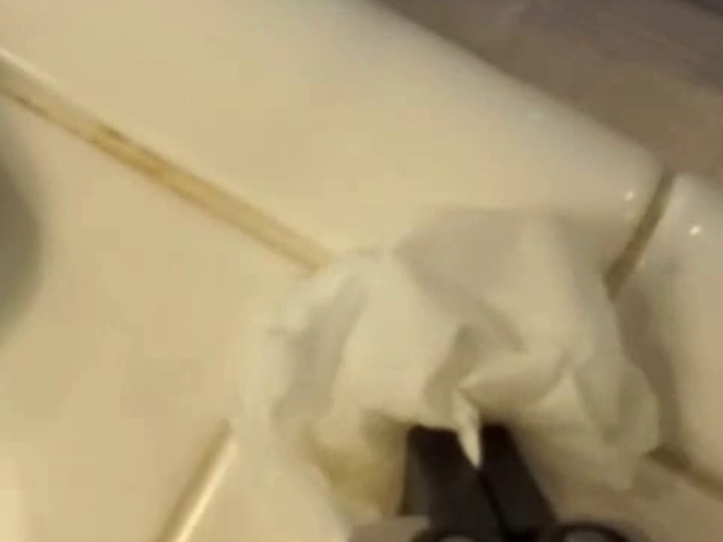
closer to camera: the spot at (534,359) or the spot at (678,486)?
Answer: The spot at (534,359)
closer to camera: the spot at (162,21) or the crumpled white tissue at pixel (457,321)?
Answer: The crumpled white tissue at pixel (457,321)
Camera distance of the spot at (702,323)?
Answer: 17.9 cm
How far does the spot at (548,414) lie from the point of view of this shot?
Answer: 15.8 cm
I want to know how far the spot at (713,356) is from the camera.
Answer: 17.9 cm
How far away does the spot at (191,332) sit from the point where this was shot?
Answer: 18.0 cm
